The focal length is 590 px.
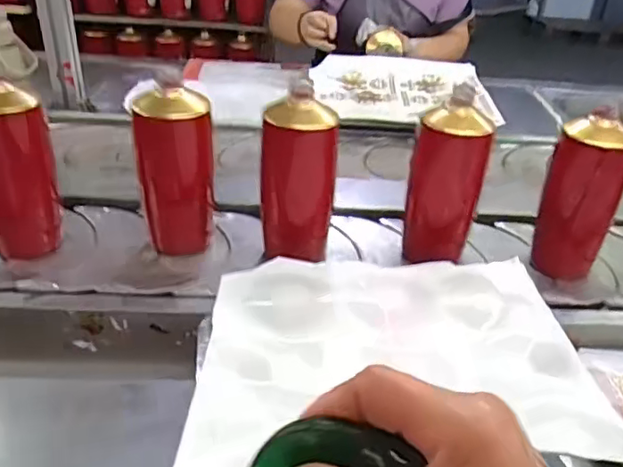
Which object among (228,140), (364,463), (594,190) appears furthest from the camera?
(228,140)

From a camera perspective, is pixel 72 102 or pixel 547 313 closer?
pixel 547 313

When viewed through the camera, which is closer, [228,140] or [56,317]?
[56,317]

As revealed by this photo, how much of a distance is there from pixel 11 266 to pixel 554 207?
0.604 metres

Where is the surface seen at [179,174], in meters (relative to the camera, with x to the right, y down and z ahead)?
(-0.140, -0.063, 0.639)

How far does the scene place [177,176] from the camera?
64.0cm

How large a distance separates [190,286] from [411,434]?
1.518ft

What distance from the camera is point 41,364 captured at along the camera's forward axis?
59.2 centimetres

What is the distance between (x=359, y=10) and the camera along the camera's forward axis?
141.6cm

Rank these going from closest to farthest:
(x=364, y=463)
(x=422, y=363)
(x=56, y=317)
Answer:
(x=364, y=463), (x=422, y=363), (x=56, y=317)

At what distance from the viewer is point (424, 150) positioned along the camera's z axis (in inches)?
25.00

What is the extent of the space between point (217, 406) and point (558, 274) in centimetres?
44.9

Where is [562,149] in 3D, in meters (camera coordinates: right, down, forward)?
(0.278, -0.093, 0.637)

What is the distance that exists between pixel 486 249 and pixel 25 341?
0.534 metres

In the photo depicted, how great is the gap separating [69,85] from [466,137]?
75.8cm

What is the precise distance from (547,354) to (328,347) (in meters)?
0.188

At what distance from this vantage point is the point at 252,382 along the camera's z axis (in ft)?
1.514

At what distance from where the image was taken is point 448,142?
61.2 cm

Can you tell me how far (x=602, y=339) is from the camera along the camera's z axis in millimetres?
598

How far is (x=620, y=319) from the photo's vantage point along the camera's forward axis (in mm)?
599

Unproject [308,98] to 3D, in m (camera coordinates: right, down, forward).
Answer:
(-0.002, -0.138, 0.606)

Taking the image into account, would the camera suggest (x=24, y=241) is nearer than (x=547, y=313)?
No

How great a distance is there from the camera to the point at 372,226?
2.487 feet
